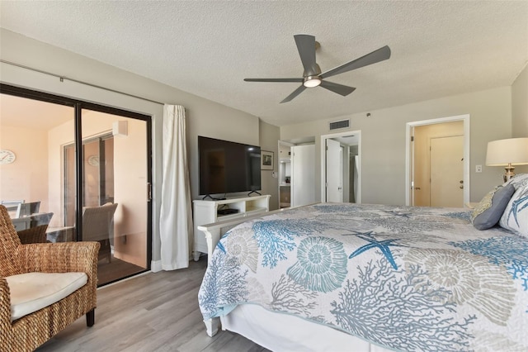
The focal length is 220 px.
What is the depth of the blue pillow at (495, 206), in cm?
134.3
